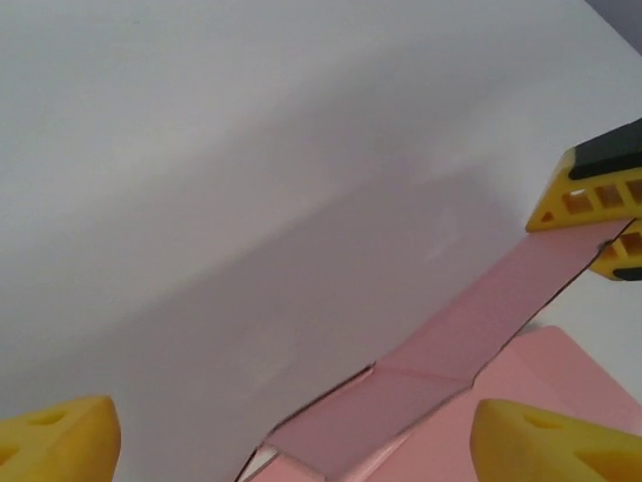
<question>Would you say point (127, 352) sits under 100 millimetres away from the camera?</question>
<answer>No.</answer>
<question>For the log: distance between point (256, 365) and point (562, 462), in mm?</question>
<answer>Approximately 192 millimetres.</answer>
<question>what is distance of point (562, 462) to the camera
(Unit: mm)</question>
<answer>Approximately 67 millimetres.</answer>
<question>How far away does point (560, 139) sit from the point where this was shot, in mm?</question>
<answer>Approximately 464 millimetres.</answer>
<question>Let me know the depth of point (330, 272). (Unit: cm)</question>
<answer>Approximately 28.8 centimetres.</answer>
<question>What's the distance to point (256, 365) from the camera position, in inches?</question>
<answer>Approximately 9.6 inches.</answer>
